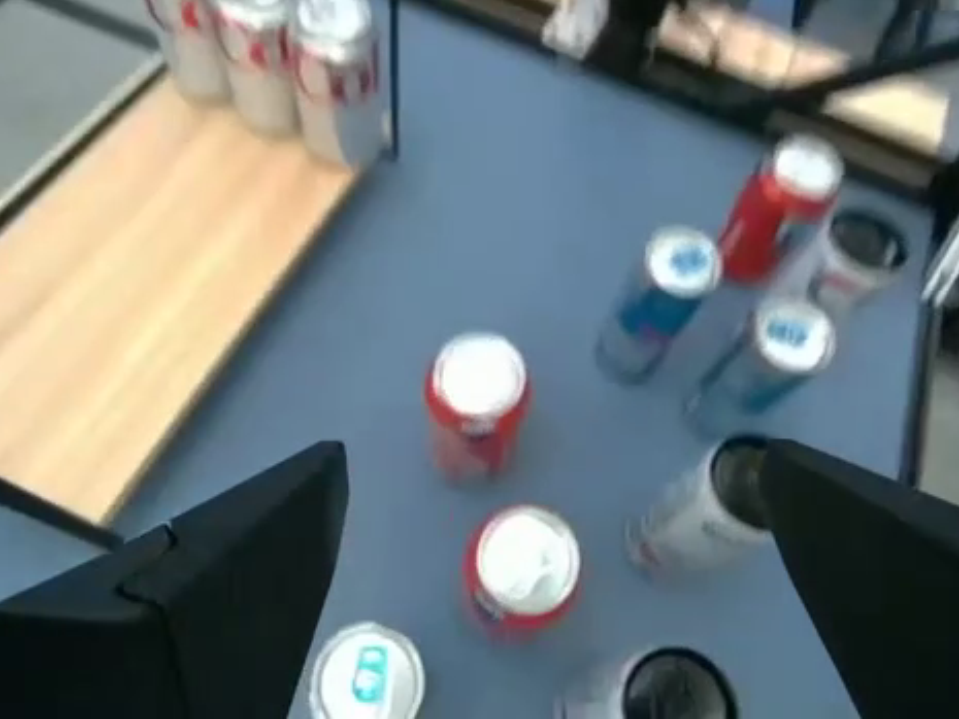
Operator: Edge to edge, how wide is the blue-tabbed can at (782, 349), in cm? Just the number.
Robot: 5.2
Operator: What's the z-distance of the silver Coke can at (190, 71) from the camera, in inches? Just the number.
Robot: 20.9
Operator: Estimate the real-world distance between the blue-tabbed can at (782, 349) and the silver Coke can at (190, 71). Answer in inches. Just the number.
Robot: 19.4
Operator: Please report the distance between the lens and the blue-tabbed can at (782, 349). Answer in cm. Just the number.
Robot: 42.5
